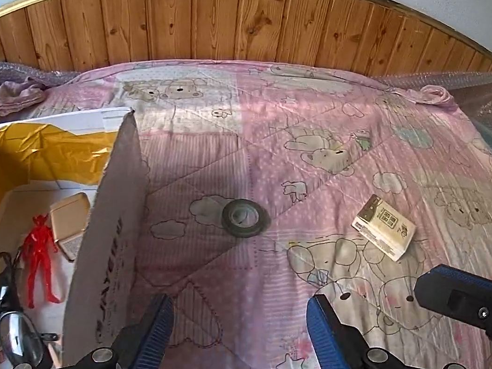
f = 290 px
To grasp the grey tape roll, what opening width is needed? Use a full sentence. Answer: The breadth of the grey tape roll is about 0.05 metres.
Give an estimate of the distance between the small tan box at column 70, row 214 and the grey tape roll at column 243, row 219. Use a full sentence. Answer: Going straight from the small tan box at column 70, row 214 to the grey tape roll at column 243, row 219 covers 0.19 metres.
